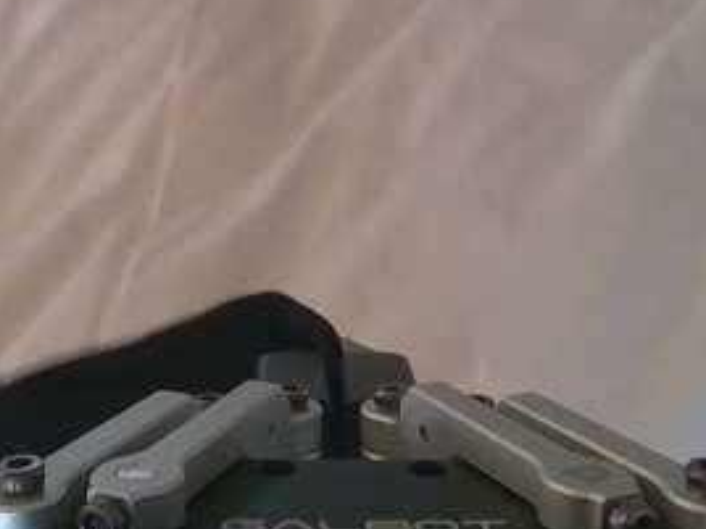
Which object, point (686,177) or point (19,109), has more distance to the camera?
a. point (686,177)
b. point (19,109)
b
what is distance between point (19,109) and point (214,35)
a. 49.9 cm
b. 15.4 cm
c. 27.8 cm
b
How far back from the lens is point (298,96)?
a. 38.4 cm
b. 66.7 cm
b
